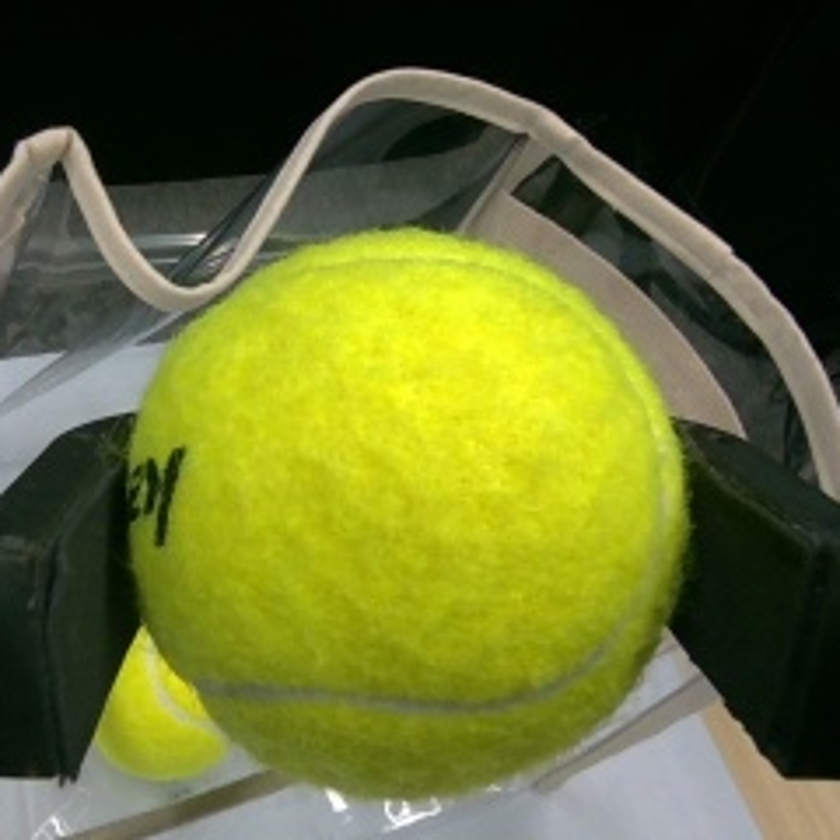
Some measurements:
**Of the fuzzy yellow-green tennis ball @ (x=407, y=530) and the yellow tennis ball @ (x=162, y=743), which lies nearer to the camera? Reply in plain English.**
Out of the fuzzy yellow-green tennis ball @ (x=407, y=530) and the yellow tennis ball @ (x=162, y=743), closest to the camera is the fuzzy yellow-green tennis ball.

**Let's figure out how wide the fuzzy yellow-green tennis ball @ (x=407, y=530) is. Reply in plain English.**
The fuzzy yellow-green tennis ball @ (x=407, y=530) is roughly 6.0 centimetres across.

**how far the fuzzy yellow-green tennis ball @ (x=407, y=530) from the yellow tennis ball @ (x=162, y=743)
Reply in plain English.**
The segment joining the fuzzy yellow-green tennis ball @ (x=407, y=530) and the yellow tennis ball @ (x=162, y=743) has a length of 22.9 centimetres.

